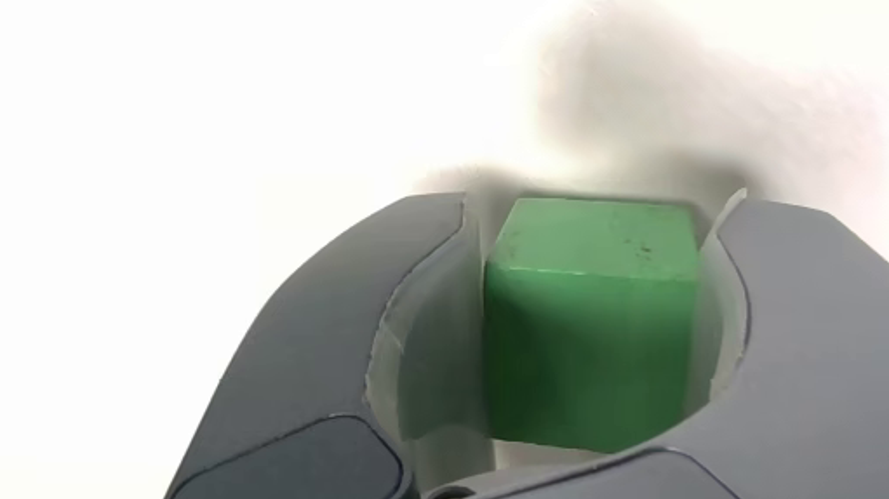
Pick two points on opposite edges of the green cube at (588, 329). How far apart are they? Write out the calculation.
Actual size ≈ 5.2 cm
Endpoints: (582, 446), (595, 202)
Size in pixels = sqrt((595 - 582)^2 + (446 - 202)^2) = 244 px
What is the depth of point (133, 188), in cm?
19.6
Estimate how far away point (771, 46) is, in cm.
15.0
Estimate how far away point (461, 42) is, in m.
0.163
